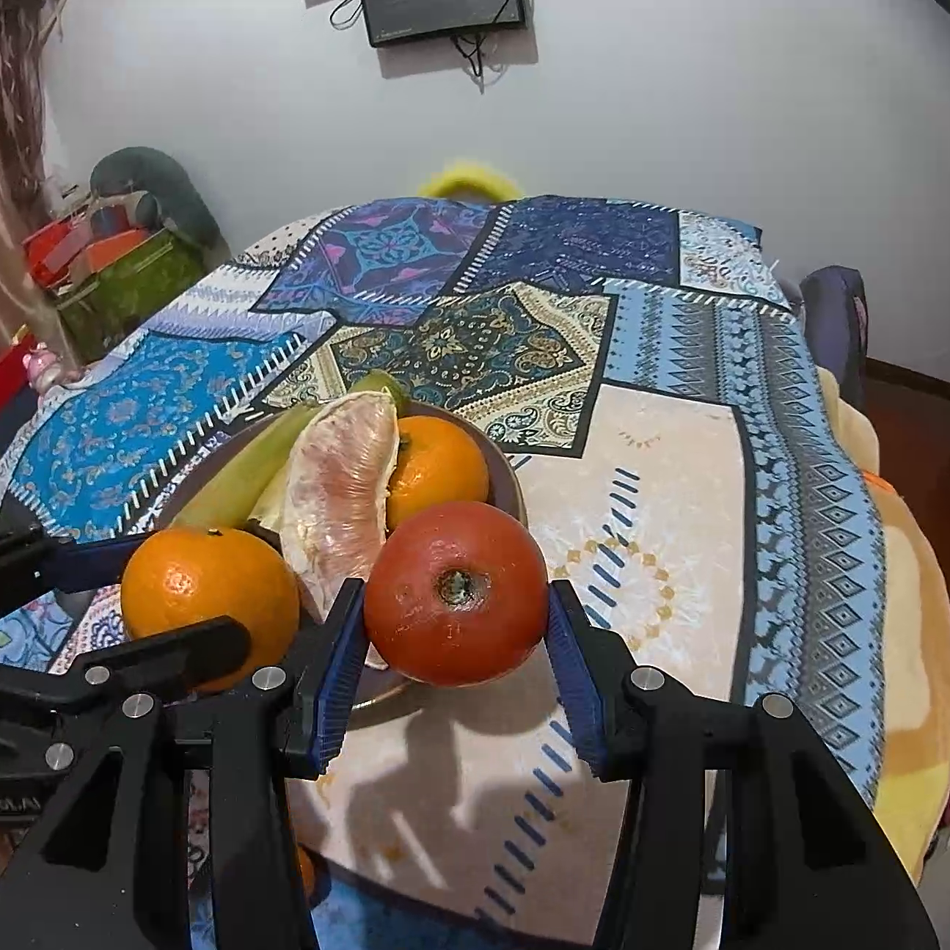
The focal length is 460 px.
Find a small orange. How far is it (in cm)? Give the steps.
Position in the image: (439, 461)
Endpoints: (393, 473), (488, 473)
Size in pixels = 488 - 393 = 95 px
Actual size ~ 4.0 cm
Distance from the camera = focal length * actual size / size in pixels = 460 * 4.0 / 95 = 19.4 cm
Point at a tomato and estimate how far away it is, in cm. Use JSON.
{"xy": [456, 590], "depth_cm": 10.1}
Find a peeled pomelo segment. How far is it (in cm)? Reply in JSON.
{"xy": [342, 461], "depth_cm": 17.3}
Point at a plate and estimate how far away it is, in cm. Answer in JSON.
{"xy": [378, 687], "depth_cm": 15.2}
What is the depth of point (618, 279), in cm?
34.8
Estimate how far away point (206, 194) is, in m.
1.165
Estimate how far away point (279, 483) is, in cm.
20.1
